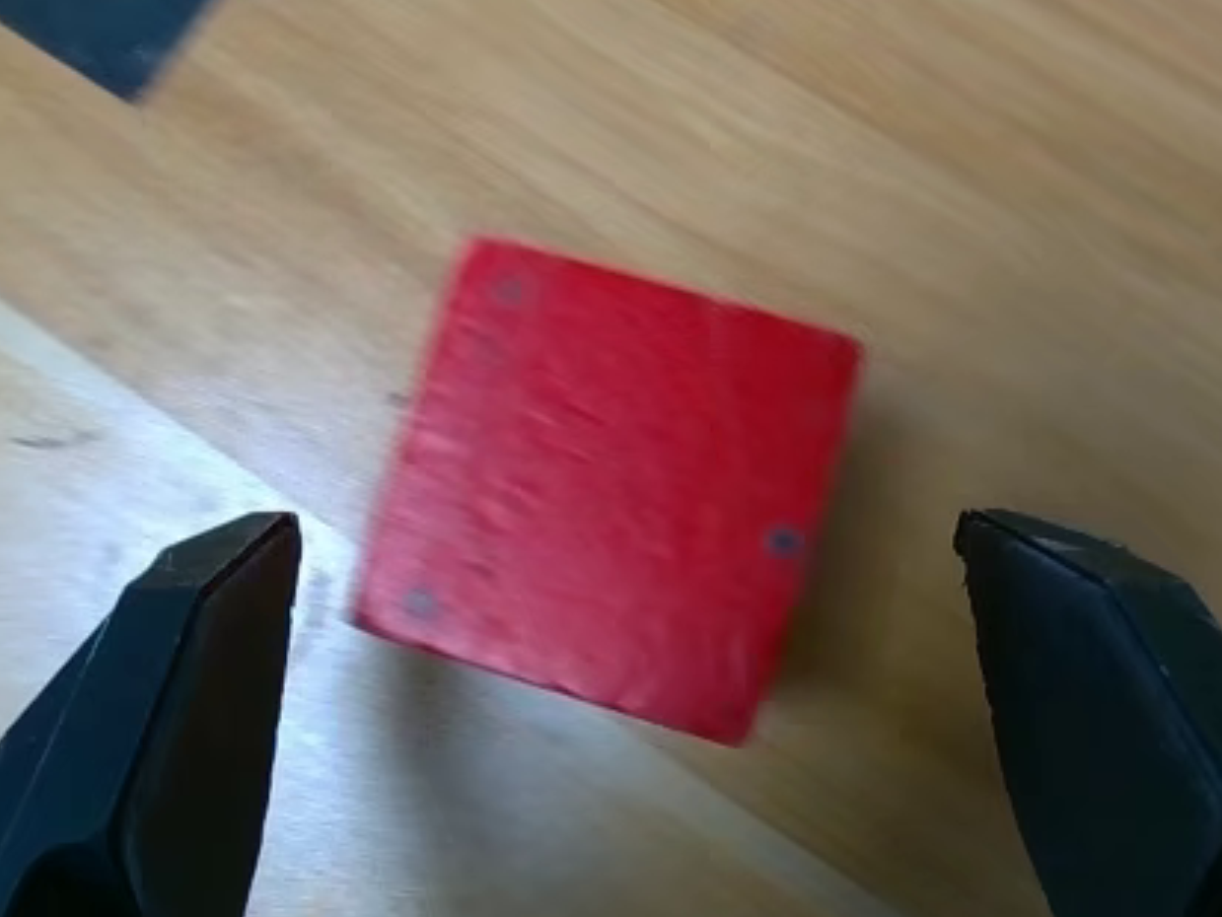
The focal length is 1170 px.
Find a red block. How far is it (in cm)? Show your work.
Pixel: (611, 483)
Endpoints: (399, 419), (809, 547)
Apparent span = √((809 − 399)² + (547 − 419)²) = 430 px
Physical span ≈ 4.0 cm
Distance from the camera = focal length × physical span / apparent span = 1170 × 4.0 / 430 = 10.9 cm
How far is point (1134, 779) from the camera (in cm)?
9.0
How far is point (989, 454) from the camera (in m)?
0.143
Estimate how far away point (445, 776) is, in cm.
14.7
